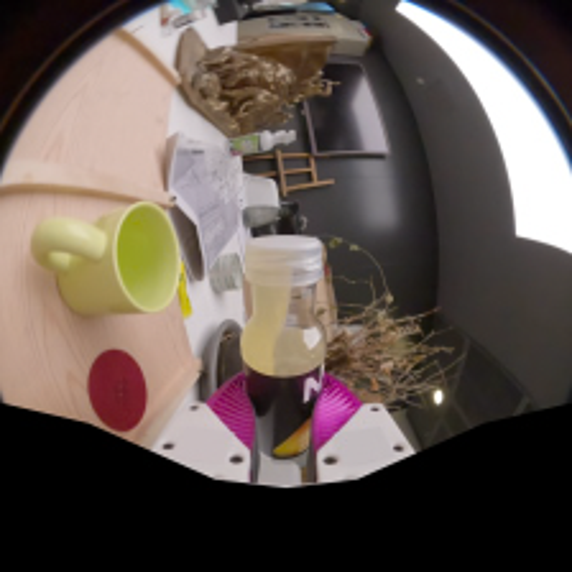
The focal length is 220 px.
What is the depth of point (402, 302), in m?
2.542
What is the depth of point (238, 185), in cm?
70.9
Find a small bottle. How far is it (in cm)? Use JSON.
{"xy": [282, 343], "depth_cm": 9.7}
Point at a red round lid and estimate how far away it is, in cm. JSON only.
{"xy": [118, 389], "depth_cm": 15.4}
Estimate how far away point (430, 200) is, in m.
2.197
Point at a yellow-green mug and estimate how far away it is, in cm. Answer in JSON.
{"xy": [128, 261], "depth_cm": 16.3}
